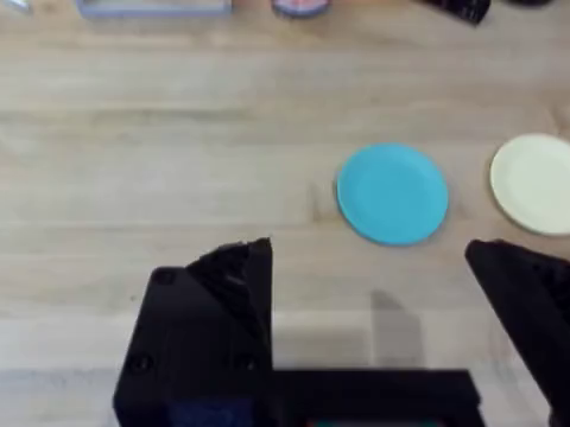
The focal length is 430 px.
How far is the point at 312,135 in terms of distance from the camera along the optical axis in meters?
0.479

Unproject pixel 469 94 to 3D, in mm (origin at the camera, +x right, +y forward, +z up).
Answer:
(213, 507, 138)

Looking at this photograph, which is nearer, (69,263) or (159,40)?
(69,263)

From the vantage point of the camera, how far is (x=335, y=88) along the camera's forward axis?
1.644 feet

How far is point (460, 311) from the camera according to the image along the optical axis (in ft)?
1.388

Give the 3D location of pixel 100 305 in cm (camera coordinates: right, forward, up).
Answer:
(-17.6, 40.7, -8.8)

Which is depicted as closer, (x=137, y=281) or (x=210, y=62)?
(x=137, y=281)

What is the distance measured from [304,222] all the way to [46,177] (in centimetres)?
27.4

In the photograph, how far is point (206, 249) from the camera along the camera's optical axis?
1.409ft

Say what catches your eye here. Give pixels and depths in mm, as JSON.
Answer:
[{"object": "bright blue plate", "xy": [393, 192], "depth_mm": 454}, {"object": "cream-yellow plate", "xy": [545, 183], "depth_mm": 467}]

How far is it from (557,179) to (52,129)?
0.545m

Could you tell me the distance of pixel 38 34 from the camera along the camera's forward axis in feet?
1.663

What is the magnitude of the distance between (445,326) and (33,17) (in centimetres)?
58.1

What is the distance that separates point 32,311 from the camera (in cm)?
40.2

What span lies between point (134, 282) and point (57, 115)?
0.212m

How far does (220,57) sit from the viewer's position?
0.508m

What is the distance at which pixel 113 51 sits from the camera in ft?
1.653
